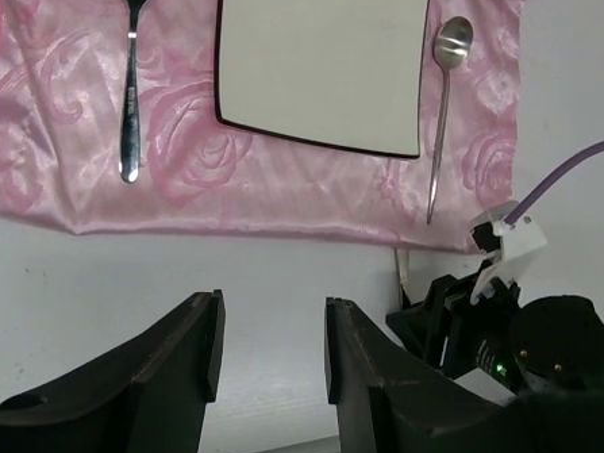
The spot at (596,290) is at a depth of 73.3 centimeters.
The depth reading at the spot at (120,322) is 41.0 centimeters.
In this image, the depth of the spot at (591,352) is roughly 32.3 centimeters.
